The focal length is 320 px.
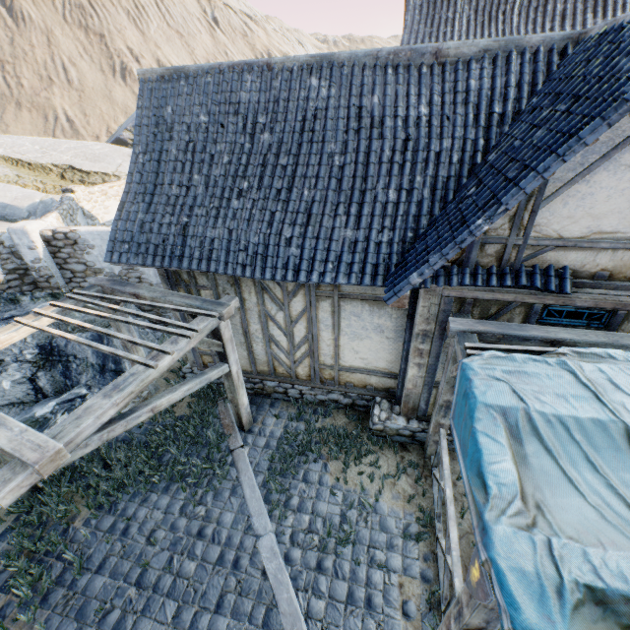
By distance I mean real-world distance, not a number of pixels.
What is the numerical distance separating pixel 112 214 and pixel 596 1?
2038 cm

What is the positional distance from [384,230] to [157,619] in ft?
21.1

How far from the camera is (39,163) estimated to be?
16.8m

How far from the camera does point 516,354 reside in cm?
378

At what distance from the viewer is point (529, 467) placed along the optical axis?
9.10 ft

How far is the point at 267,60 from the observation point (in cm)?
570

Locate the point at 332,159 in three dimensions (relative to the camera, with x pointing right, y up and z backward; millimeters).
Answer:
(295, 2657, -5398)

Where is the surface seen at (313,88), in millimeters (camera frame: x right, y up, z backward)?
(-26, 3979, -5523)

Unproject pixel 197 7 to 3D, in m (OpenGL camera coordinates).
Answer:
(-21.79, 56.98, -58.34)

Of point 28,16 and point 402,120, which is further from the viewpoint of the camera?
point 28,16

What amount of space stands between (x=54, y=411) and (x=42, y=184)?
609 inches

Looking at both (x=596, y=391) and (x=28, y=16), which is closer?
(x=596, y=391)

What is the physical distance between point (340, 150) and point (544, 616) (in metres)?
5.86

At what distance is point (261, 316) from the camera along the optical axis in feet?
20.9

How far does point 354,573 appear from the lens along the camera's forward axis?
4.62 metres

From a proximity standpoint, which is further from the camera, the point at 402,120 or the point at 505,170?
the point at 402,120

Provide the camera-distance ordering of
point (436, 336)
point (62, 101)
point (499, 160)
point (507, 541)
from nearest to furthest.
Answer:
point (507, 541), point (499, 160), point (436, 336), point (62, 101)

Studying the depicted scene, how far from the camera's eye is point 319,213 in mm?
5367

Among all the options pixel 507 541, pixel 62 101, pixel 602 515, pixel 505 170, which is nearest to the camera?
pixel 507 541

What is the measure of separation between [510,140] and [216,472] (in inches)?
280

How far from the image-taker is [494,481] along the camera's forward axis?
8.53 feet

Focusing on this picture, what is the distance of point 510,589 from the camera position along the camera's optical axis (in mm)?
2016

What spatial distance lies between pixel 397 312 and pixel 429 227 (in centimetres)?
155
